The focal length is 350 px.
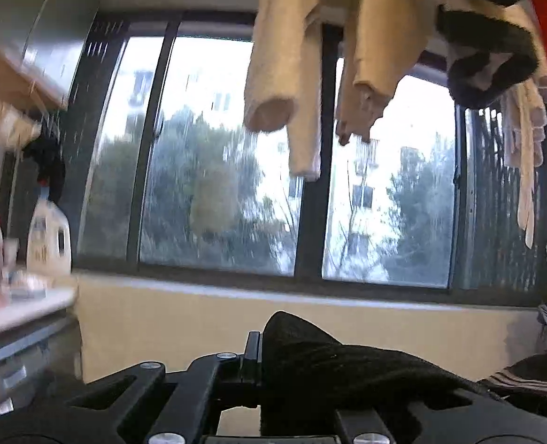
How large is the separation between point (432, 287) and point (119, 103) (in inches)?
65.41

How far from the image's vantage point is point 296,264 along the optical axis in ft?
4.716

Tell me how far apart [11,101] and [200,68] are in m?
0.856

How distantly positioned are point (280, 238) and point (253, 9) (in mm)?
1120

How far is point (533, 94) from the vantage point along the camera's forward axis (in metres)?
0.843

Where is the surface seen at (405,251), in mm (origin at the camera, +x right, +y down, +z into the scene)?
(583, 120, 1474)

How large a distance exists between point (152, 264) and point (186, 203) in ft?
0.936

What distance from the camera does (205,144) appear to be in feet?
4.853

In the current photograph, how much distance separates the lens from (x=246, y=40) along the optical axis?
1.546 metres

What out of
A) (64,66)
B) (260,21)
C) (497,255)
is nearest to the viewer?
(260,21)

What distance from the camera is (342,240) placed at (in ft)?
4.785

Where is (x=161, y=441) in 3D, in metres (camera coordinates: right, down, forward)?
(-0.022, 0.041, 0.055)

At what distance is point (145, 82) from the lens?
149.0cm

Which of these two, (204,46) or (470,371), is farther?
(204,46)

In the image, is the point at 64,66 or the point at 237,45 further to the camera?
the point at 237,45

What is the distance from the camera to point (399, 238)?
1.478 metres

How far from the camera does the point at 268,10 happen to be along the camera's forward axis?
75.8 centimetres

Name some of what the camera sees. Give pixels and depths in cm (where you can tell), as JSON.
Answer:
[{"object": "blurred white jug", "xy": [49, 238], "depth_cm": 125.1}, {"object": "black knit garment", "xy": [327, 369]}]
